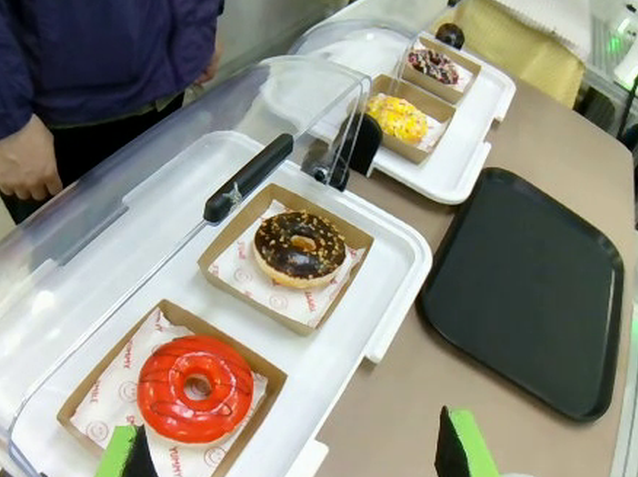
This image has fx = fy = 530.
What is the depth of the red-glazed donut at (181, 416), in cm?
42.2
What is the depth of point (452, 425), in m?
0.123
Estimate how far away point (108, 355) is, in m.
0.419
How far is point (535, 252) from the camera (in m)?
0.629
